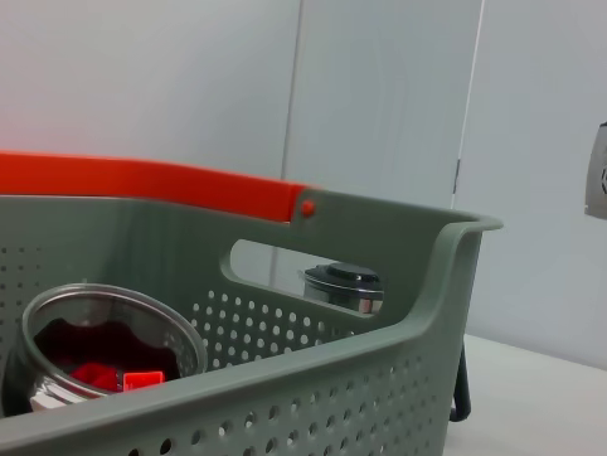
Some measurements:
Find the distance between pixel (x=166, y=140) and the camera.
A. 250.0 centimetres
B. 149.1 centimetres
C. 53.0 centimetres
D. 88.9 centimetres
C

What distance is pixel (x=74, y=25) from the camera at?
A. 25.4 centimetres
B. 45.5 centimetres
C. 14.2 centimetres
B

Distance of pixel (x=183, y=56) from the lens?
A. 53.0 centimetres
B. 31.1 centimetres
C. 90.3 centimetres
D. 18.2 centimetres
A

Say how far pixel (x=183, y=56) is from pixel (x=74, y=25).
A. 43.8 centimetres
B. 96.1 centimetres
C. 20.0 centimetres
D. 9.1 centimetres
D

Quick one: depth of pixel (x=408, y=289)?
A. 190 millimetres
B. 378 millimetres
B

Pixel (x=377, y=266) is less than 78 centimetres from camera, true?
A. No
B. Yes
B

